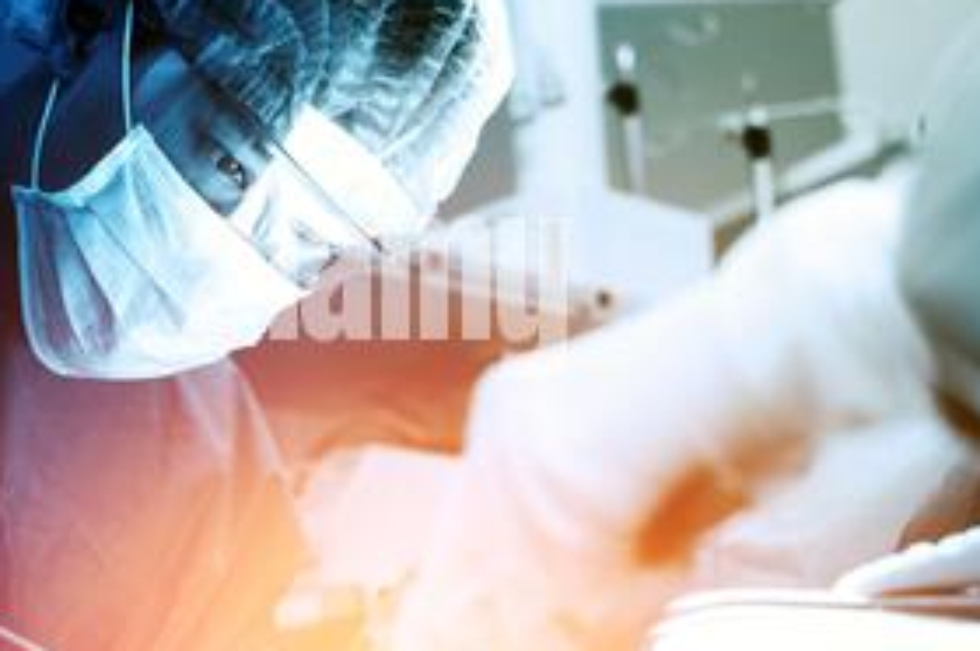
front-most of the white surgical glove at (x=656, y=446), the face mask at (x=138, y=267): the white surgical glove
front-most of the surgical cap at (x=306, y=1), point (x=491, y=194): the surgical cap at (x=306, y=1)
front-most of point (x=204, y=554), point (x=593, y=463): point (x=593, y=463)
